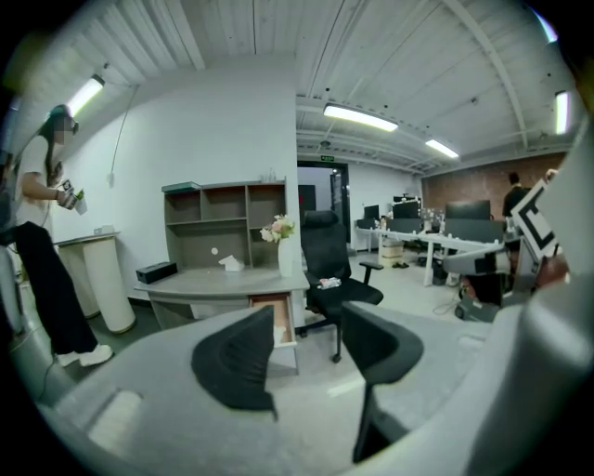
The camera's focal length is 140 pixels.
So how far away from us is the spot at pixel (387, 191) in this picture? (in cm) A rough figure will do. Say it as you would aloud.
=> Three hundred seventy-seven centimetres
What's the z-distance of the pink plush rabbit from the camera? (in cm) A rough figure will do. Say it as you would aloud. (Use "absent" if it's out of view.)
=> absent
